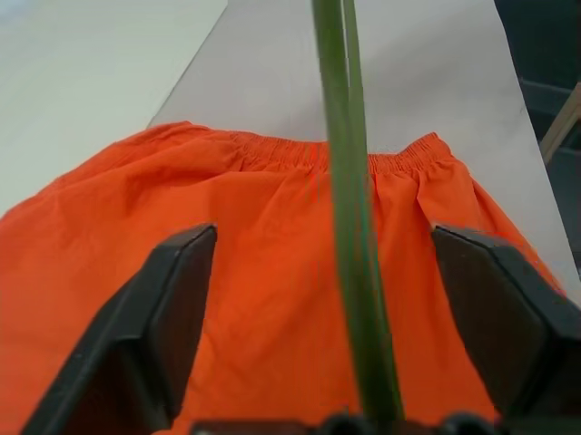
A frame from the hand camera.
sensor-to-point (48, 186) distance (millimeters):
240
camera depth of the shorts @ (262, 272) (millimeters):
203
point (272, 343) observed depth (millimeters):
179
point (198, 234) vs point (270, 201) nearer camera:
point (198, 234)
